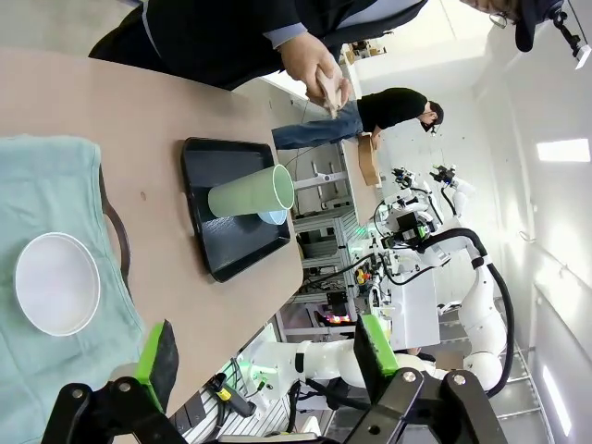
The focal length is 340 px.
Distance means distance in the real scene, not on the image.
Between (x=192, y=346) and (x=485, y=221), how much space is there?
5.06m

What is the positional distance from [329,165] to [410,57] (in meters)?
1.92

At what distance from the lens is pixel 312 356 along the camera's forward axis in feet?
2.94

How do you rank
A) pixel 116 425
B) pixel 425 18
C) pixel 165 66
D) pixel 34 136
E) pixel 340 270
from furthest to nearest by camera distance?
1. pixel 425 18
2. pixel 340 270
3. pixel 165 66
4. pixel 34 136
5. pixel 116 425

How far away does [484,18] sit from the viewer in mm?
3222

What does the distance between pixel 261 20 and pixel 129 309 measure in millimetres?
524

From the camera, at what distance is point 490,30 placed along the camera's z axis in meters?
3.28

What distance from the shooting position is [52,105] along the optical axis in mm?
360

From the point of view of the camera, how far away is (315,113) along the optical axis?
4.03 metres

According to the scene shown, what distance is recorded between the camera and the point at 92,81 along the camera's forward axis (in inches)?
16.79

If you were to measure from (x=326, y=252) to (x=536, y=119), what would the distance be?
8.759 ft

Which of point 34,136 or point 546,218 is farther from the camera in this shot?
point 546,218

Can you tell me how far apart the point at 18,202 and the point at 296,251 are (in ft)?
2.77

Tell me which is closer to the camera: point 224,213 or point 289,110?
point 224,213

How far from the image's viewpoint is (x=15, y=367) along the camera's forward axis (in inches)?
10.39

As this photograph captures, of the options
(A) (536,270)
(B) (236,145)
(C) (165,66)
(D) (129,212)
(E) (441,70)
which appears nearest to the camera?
(D) (129,212)

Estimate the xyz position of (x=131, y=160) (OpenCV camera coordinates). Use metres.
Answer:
(-0.256, -0.112, 0.499)

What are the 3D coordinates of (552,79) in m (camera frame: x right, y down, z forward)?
(2.465, -1.405, 2.210)

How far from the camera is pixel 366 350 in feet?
0.40

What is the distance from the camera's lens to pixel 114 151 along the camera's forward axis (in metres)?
0.47

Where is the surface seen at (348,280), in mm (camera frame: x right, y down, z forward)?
(419, 365, 2341)

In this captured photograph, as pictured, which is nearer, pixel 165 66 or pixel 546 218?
pixel 165 66

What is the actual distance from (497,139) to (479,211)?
112.5 cm
